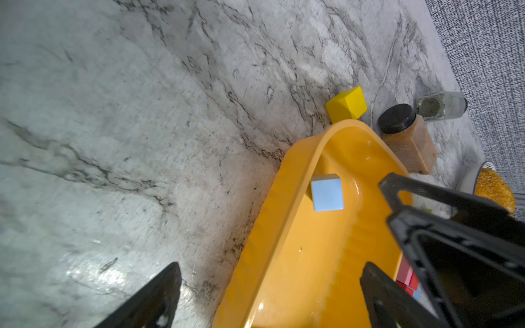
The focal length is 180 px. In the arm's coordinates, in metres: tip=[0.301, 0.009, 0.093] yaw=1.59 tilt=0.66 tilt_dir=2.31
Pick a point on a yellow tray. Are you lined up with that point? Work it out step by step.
Yellow tray: pixel (294, 285)
Spot straight below the gripper: (221, 222)
Gap right in the image ~ 0.079 m
Gap up in the image ~ -0.080 m
Image right, in the arm's axes = (cos(yaw), sin(yaw)) = (cos(1.59), sin(1.59)) = (-0.019, 1.000)
Image up, in the arm's axes = (-sin(yaw), cos(yaw)) = (-1.000, -0.019)
Move = gap right * image right + gap up * image up = 0.079 * (-0.019, 1.000) + (-0.080) * (-1.000, -0.019) = (0.078, 0.081) m
Goal = tip + move = (0.301, 0.009) + (0.078, 0.081) = (0.379, 0.090) m
Length of the move = sqrt(0.078**2 + 0.081**2) = 0.112 m
Lined up (within 0.02 m)? 0.112 >= 0.02, so no
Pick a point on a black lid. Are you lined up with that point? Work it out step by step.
Black lid: pixel (398, 117)
Spot straight below the gripper: (221, 222)
Gap right in the image ~ 0.230 m
Gap up in the image ~ 0.104 m
Image right, in the arm's axes = (cos(yaw), sin(yaw)) = (cos(1.59), sin(1.59)) = (-0.019, 1.000)
Image up, in the arm's axes = (-sin(yaw), cos(yaw)) = (-1.000, -0.019)
Move = gap right * image right + gap up * image up = 0.230 * (-0.019, 1.000) + 0.104 * (-1.000, -0.019) = (-0.108, 0.228) m
Goal = tip + move = (0.301, 0.009) + (-0.108, 0.228) = (0.193, 0.237) m
Length of the move = sqrt((-0.108)**2 + 0.228**2) = 0.252 m
Lined up (within 0.02 m)? 0.252 >= 0.02, so no
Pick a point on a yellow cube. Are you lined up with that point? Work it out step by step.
Yellow cube: pixel (347, 105)
Spot straight below the gripper: (221, 222)
Gap right in the image ~ 0.129 m
Gap up in the image ~ 0.108 m
Image right, in the arm's axes = (cos(yaw), sin(yaw)) = (cos(1.59), sin(1.59)) = (-0.019, 1.000)
Image up, in the arm's axes = (-sin(yaw), cos(yaw)) = (-1.000, -0.019)
Move = gap right * image right + gap up * image up = 0.129 * (-0.019, 1.000) + 0.108 * (-1.000, -0.019) = (-0.110, 0.127) m
Goal = tip + move = (0.301, 0.009) + (-0.110, 0.127) = (0.191, 0.136) m
Length of the move = sqrt((-0.110)**2 + 0.127**2) = 0.168 m
Lined up (within 0.02 m)? 0.168 >= 0.02, so no
